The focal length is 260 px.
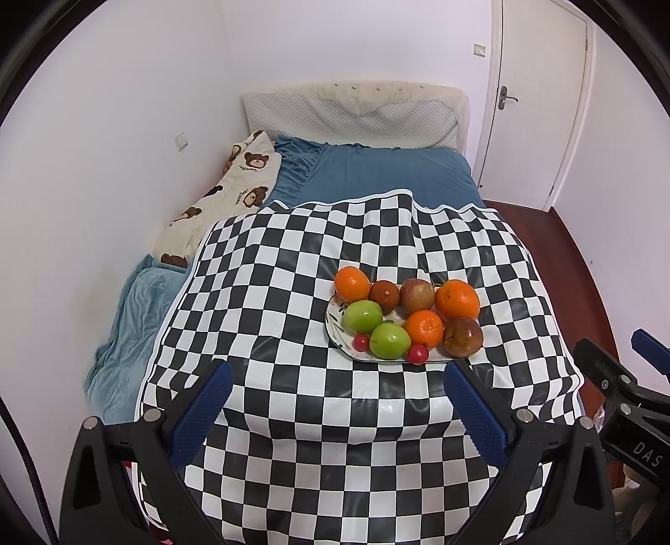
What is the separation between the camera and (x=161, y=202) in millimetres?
979

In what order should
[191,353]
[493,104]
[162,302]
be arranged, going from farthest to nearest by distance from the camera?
1. [493,104]
2. [162,302]
3. [191,353]

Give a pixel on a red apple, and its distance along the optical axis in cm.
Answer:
(417,296), 40.5 cm

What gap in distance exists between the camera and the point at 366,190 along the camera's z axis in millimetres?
1229

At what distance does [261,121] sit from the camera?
5.046 ft

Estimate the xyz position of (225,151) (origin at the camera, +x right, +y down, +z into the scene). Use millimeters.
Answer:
(-727, -866, 1412)

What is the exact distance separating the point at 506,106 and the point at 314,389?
6.661ft

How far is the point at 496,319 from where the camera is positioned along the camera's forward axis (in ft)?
1.338

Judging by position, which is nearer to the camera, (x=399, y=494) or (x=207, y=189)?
(x=399, y=494)

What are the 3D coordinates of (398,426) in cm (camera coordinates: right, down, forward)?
(9.0, 20.5, 32.3)

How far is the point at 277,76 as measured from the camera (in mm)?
1304

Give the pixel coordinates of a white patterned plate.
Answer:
(335, 325)

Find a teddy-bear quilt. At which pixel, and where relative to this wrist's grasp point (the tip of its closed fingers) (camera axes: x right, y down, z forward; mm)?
(226,197), offset (-577, -492, 1088)

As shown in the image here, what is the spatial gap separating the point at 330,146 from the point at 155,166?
1.120 m

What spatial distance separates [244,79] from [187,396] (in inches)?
79.79

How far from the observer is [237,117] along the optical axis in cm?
144.5

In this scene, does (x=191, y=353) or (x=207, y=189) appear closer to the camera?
(x=191, y=353)

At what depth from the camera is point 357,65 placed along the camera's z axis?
1.207m

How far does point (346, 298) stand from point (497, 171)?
6.560ft

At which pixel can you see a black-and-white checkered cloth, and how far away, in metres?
(293,273), 0.461 metres

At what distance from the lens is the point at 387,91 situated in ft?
4.184
